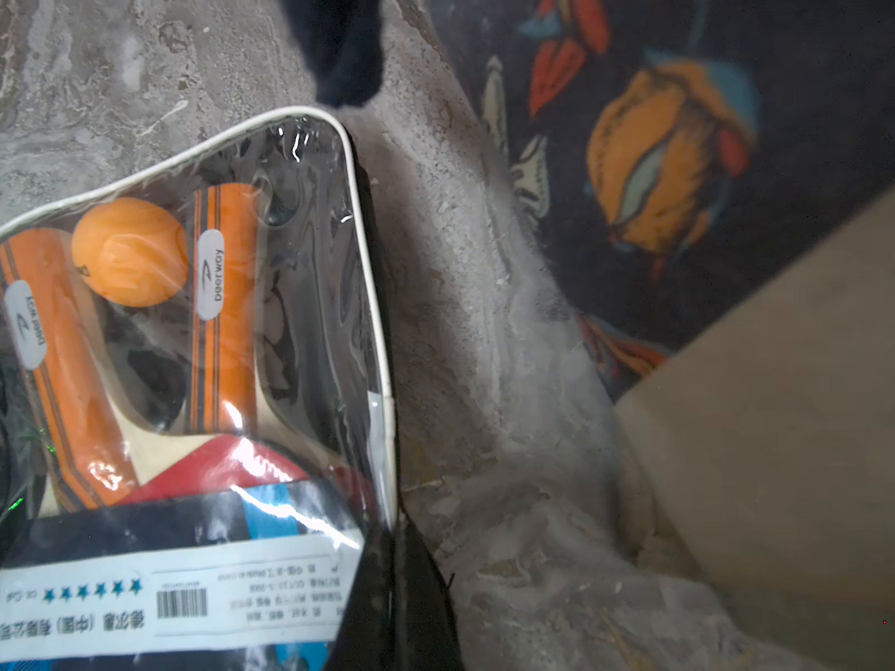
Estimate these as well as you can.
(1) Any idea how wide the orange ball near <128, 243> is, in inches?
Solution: 1.7 in
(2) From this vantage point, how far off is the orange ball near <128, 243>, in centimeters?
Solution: 14.1 cm
